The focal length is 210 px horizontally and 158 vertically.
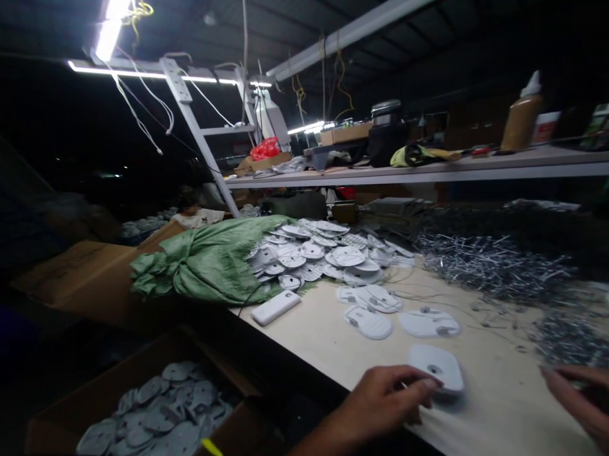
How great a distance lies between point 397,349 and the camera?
44.6 centimetres

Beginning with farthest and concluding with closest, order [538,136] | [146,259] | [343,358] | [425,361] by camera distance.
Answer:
[146,259], [538,136], [343,358], [425,361]

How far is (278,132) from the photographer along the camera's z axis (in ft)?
3.80

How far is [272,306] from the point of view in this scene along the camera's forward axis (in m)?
0.61

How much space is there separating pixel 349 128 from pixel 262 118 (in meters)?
0.65

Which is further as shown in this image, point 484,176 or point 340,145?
point 340,145

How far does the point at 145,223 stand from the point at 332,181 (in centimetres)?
351.0

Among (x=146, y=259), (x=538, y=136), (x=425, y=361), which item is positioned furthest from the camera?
(x=146, y=259)

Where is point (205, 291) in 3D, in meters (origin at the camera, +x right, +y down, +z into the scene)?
(-0.323, 0.274, 0.656)

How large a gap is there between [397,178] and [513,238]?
0.38 metres

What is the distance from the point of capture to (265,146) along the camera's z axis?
92.7cm

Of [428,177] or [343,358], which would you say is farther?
[428,177]

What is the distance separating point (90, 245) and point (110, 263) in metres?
0.37

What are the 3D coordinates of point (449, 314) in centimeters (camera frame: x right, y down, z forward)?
(35.2, 28.2, 53.0)

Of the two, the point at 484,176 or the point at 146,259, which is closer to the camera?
the point at 484,176

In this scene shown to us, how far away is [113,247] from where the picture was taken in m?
0.97

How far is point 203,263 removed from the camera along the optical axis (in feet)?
2.37

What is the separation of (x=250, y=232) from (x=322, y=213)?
2.073ft

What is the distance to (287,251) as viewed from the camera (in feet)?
2.56

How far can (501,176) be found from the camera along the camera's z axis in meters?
0.47

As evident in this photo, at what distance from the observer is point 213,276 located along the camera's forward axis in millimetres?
680

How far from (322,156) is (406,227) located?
0.65 metres

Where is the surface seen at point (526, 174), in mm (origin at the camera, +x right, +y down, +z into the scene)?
(445, -143, 457)
